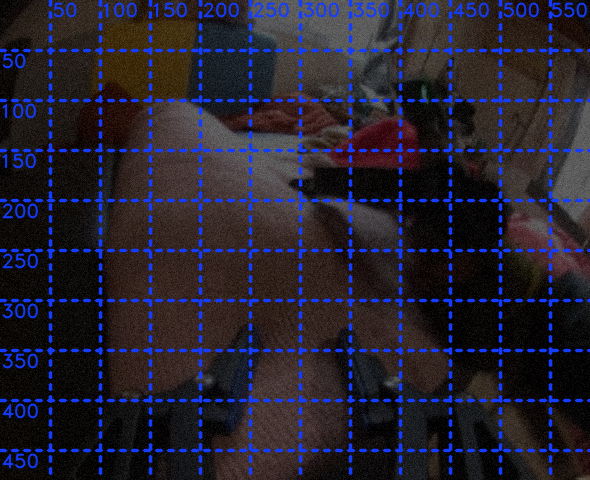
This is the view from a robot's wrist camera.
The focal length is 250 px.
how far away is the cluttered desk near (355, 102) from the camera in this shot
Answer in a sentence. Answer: It's 51.3 in away.
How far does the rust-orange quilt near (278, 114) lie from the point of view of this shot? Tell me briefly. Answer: Maybe 23.9 in.
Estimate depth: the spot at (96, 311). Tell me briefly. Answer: Roughly 5.4 in from the viewpoint.
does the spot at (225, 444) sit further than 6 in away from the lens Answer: no
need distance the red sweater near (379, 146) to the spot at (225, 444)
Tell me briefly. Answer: 20.1 in
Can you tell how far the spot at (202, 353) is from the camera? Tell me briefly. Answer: About 3.7 in from the camera.
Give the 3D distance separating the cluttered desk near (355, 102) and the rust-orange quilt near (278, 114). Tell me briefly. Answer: 36.9 in
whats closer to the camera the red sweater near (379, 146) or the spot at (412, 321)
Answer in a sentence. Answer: The spot at (412, 321) is nearer.
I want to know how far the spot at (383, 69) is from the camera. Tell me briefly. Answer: Estimated at 49.4 in.
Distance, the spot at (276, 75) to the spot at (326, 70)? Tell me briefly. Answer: roughly 14.2 in
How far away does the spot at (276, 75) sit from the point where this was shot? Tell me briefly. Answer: Estimated at 46.5 in.
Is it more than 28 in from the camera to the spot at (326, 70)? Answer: yes
